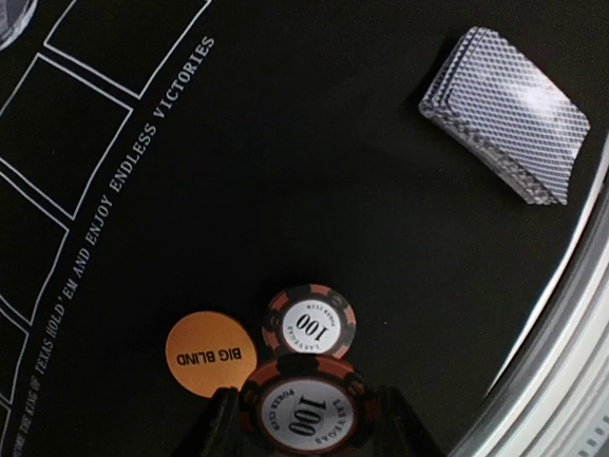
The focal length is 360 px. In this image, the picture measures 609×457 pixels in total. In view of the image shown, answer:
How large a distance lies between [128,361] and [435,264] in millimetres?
176

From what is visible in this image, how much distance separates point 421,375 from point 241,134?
161 millimetres

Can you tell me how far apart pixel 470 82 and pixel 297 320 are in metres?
0.142

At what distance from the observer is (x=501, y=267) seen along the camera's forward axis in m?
0.180

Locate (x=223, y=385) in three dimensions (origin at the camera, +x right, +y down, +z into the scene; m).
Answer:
(-0.043, 0.083, 0.174)

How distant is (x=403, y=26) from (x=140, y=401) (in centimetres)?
26.1

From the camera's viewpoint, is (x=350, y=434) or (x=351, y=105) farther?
(x=351, y=105)

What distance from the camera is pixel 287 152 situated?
17.6 centimetres

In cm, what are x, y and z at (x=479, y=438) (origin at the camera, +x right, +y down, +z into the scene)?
(11.1, 13.4, 18.3)

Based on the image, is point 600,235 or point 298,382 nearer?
point 298,382

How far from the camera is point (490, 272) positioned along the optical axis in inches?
7.09

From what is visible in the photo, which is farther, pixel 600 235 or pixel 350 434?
pixel 600 235

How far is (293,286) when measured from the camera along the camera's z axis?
161 millimetres

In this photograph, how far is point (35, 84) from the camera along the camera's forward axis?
0.170 meters

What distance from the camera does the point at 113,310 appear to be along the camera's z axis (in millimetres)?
176

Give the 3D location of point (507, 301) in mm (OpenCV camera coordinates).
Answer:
(116, 42, 181)

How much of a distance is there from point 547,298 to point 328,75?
0.183 metres

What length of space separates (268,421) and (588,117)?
9.89 inches

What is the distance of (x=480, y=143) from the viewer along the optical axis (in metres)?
0.157

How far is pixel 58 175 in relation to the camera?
0.567 ft

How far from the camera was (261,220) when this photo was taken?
176mm
